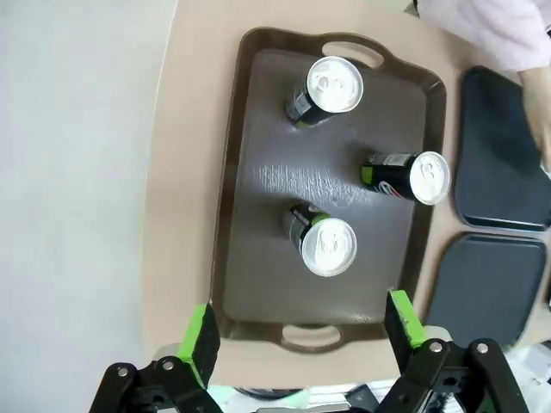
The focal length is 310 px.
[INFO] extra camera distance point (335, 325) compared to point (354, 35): 9.6 cm
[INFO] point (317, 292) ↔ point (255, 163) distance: 19.1 cm
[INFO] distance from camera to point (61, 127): 41.3 cm
